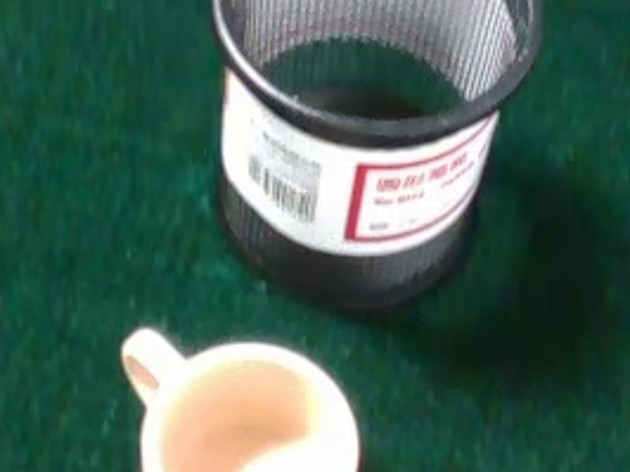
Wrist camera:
> Tell me the distance between the camera and the spot at (249, 34).
A) 4.0 inches
B) 16.6 inches
C) 8.2 inches
B) 16.6 inches
> Distance of the spot at (609, 150) from the lens?
A) 19.0 inches
B) 32.6 inches
A) 19.0 inches
> Tell me the distance between the camera and the spot at (538, 425).
A) 83.2 inches
B) 28.7 inches
C) 48.9 inches
D) 16.9 inches
D) 16.9 inches
> is the spot at (185, 13) nearer to camera compared to the spot at (238, 162)
A) Yes
B) No
B) No
> I'm checking: the spot at (624, 385) further than 10 inches from the camera?
A) Yes
B) No
A) Yes
> Range to the spot at (370, 1)?
A) 17.5 inches
B) 11.9 inches
A) 17.5 inches
> how far apart the spot at (538, 425) and the spot at (370, 1)
A) 3.5 inches
B) 8.5 inches
C) 13.3 inches
D) 5.4 inches
D) 5.4 inches
> What distance separates the spot at (249, 34) from the spot at (238, 162)?
A) 1.6 inches
B) 2.9 inches
A) 1.6 inches
